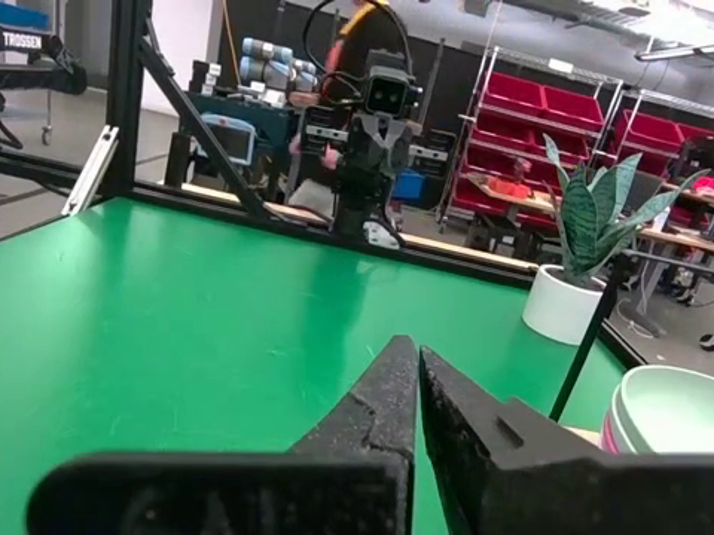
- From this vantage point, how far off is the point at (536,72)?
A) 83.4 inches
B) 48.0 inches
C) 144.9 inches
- C
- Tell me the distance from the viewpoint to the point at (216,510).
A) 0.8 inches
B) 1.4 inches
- B
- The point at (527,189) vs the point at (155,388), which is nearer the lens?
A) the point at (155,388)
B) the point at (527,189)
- A
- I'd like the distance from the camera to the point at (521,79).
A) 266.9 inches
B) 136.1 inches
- B
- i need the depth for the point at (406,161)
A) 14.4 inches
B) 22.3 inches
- B
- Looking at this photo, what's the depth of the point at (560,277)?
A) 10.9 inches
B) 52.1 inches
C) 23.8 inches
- C
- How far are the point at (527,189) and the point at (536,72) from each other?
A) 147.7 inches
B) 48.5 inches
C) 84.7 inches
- B
